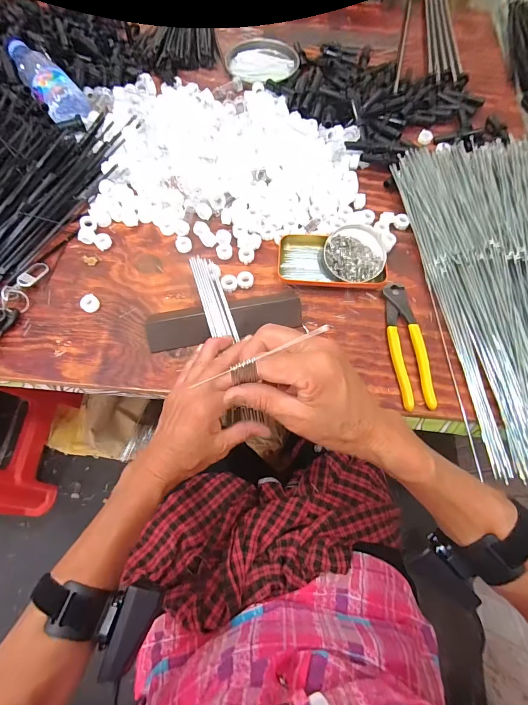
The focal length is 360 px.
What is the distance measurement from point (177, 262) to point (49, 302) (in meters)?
0.177

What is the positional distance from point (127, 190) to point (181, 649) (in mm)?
630

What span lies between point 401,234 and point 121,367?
0.431m

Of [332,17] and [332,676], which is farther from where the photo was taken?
[332,17]

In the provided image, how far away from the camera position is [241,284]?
1.575ft

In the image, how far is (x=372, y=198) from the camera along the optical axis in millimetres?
555

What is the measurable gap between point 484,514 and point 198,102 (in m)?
0.699

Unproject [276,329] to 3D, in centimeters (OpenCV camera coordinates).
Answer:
(1.0, -1.8, 28.7)

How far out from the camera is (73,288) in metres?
0.481

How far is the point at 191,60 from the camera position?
0.671 m

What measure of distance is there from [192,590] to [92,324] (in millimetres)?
364

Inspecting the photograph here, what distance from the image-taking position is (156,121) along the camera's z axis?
56.6cm

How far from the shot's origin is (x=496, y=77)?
0.697 metres

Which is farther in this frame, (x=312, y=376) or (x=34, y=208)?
(x=34, y=208)

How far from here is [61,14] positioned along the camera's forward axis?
68.5cm

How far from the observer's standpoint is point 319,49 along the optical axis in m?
0.684

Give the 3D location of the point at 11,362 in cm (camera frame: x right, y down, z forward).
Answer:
(-31.3, 1.2, 44.1)

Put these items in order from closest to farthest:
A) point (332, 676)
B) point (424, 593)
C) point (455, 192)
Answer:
point (332, 676)
point (455, 192)
point (424, 593)

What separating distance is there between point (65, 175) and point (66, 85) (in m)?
0.179

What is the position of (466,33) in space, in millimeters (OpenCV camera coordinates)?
(449, -708, 790)

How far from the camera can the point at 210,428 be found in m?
0.364

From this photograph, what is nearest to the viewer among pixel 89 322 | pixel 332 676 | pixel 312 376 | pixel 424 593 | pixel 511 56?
pixel 312 376

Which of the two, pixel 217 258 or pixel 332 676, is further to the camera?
pixel 217 258
